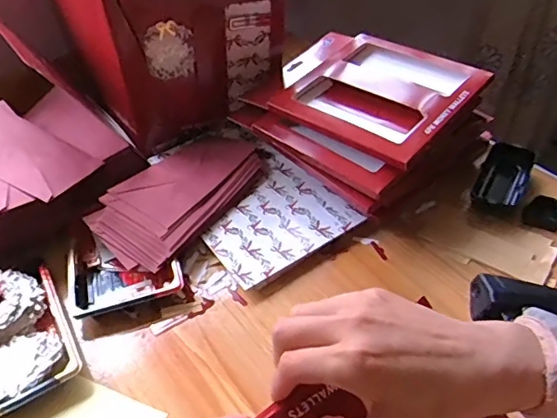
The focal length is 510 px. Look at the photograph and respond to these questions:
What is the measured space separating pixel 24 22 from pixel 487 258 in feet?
2.19

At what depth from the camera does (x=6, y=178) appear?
55.3 centimetres

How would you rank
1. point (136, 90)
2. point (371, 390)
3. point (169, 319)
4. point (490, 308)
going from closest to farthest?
point (371, 390)
point (490, 308)
point (169, 319)
point (136, 90)

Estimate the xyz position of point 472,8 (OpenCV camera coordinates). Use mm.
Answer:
(529, -546, 1412)

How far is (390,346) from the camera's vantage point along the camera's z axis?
0.921 ft

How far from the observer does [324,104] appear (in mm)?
613

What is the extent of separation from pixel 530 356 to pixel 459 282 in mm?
228

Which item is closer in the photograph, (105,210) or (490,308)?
(490,308)

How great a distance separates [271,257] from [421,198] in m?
0.20

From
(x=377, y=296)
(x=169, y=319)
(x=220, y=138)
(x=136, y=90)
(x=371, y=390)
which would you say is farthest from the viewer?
(x=220, y=138)

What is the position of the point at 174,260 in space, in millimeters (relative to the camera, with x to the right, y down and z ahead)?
(-110, 54, 536)

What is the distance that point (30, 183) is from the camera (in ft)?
1.81

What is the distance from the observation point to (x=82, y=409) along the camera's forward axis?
45.0 cm

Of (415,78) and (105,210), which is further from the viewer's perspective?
(415,78)

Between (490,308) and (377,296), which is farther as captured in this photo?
(490,308)

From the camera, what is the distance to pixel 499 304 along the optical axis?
36.0cm

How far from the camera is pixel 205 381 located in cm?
46.4

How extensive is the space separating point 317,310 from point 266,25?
1.414 ft

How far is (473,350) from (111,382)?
0.33 meters

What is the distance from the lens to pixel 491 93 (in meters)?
1.59

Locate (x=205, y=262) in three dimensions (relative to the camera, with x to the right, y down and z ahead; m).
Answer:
(-0.080, 0.059, 0.560)

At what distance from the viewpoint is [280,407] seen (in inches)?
12.67

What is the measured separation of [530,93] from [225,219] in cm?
134.7
